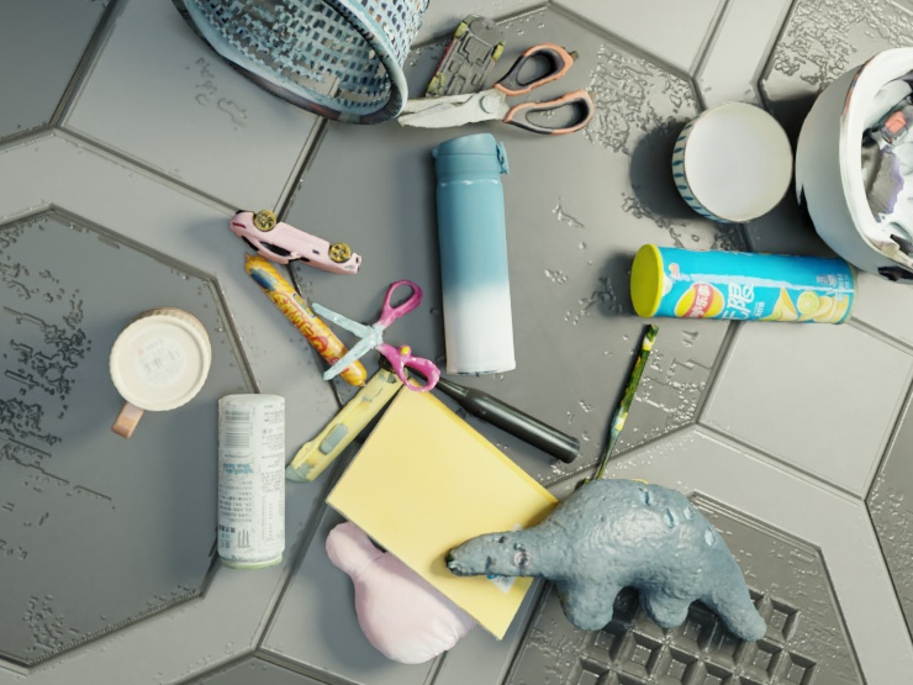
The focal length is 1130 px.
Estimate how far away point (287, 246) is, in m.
0.992
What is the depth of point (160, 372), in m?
0.915
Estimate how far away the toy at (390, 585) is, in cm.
103.2
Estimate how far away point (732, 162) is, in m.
1.072
